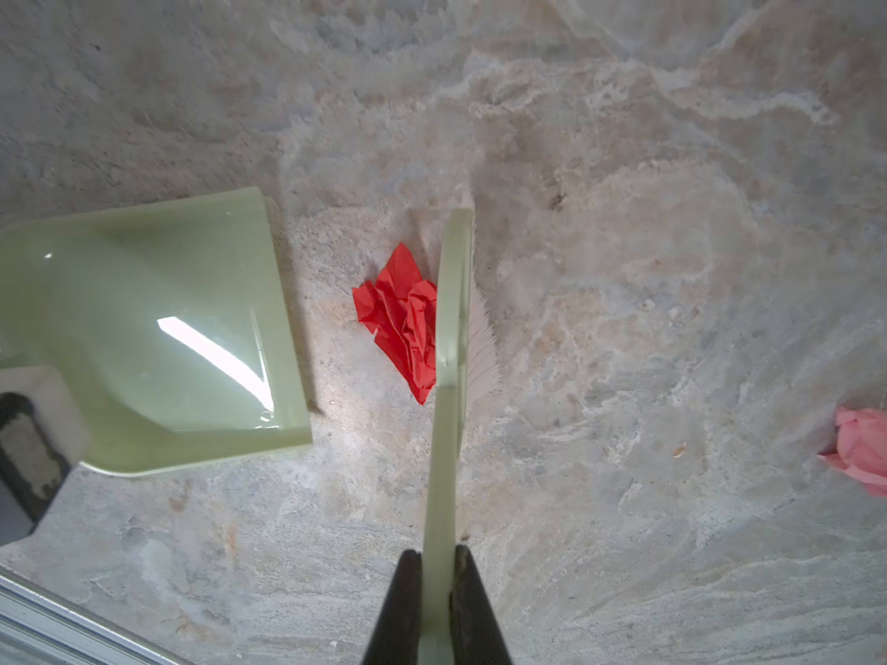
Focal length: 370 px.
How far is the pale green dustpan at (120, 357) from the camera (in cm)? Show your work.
Real size ≈ 14.1 cm
Edge pixels: (94, 211), (142, 475)
Size in pixels = √((142 - 94)² + (475 - 211)²) = 268 px
Depth = focal length · real size / size in pixels = 370 · 14.1 / 268 = 19.5 cm
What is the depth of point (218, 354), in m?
0.21
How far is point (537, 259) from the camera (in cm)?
20.1
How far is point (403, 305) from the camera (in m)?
0.21
